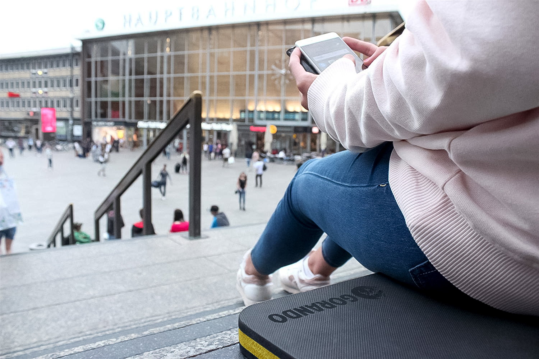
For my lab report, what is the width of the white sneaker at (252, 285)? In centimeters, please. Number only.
11.0
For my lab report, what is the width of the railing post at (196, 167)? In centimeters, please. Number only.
6.9
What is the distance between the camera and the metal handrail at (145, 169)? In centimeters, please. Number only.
349.2
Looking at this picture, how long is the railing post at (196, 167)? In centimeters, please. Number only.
85.5
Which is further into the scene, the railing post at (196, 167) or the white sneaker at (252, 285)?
railing post
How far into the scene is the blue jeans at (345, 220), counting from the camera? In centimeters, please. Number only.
135.3
